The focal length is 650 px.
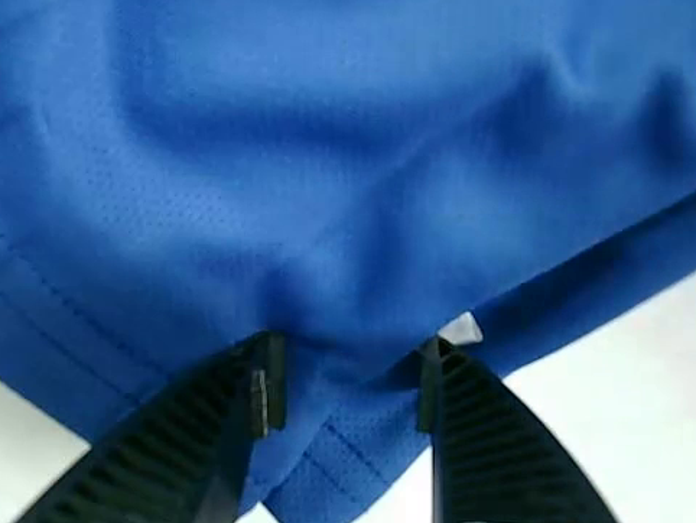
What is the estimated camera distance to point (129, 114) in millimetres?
111

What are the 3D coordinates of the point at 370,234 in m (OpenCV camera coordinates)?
(0.004, -0.005, 0.125)

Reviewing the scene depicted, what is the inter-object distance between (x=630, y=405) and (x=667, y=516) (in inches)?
1.65

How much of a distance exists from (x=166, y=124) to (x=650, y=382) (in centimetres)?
13.6

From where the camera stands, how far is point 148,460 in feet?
0.295

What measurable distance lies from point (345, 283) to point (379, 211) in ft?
0.050

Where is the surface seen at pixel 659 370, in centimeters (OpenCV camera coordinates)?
(7.9, 2.8, 17.1)

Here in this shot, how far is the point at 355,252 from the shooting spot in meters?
0.125

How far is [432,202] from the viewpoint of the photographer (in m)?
0.124

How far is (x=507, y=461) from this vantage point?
9.3 cm

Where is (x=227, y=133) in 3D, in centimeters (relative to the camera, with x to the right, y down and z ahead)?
(-2.1, -2.2, 11.4)

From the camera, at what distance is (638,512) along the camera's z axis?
0.189 meters

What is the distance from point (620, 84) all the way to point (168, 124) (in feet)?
0.276

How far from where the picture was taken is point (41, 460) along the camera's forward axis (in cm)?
14.8

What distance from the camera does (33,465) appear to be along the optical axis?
14.8 cm

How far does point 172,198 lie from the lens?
112 mm
